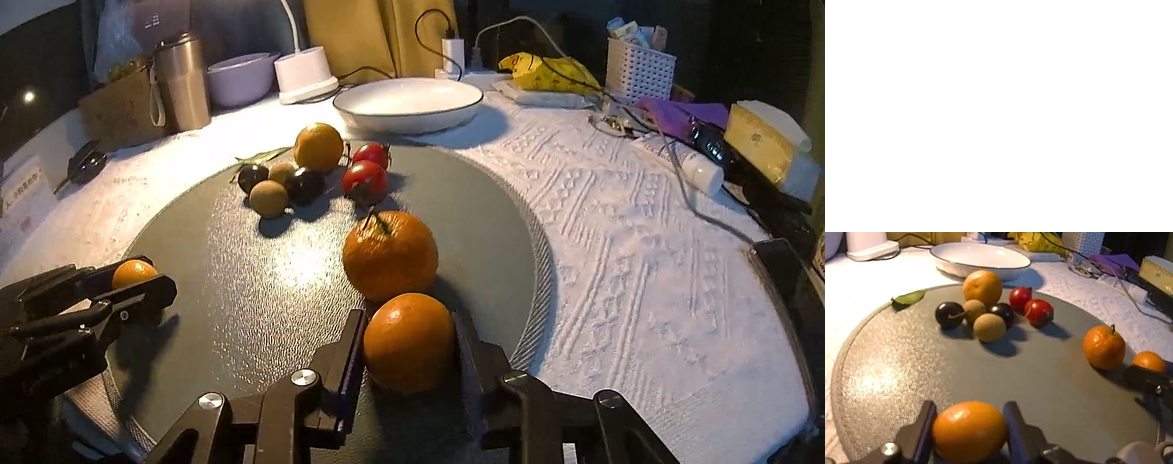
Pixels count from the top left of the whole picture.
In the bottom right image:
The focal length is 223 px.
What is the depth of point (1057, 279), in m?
0.39
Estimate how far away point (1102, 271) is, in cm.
41.4
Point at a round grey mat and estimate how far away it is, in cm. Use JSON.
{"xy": [883, 372], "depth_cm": 15.8}
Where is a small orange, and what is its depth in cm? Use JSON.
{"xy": [969, 432], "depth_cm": 9.1}
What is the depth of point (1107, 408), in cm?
14.9
